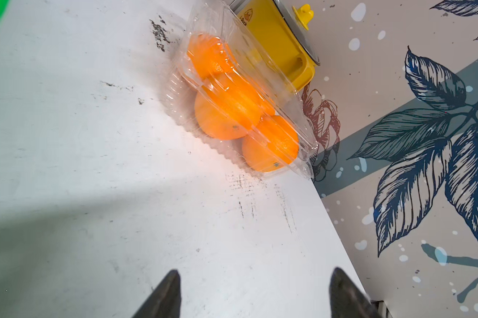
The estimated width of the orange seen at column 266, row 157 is 7.3 centimeters.
